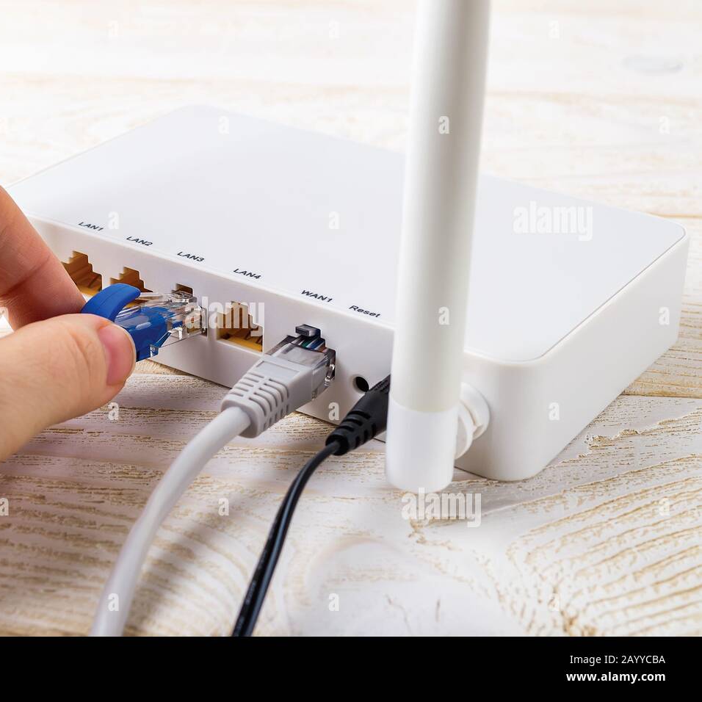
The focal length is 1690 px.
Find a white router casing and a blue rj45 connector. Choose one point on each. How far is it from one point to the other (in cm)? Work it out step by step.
White router casing: pixel (348, 260), depth: about 39.6 cm
Blue rj45 connector: pixel (148, 315), depth: about 39.1 cm
Offset across the image: about 4.8 cm
Depth offset = 39.6 - 39.1 = 0.5 cm
Straight-line distance = sqrt(offset across the image^2 + depth offset^2) = sqrt(4.8^2 + 0.5^2) = 4.8 cm
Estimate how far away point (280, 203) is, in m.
0.424
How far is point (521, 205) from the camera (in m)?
0.424
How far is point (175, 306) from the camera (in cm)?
39.9
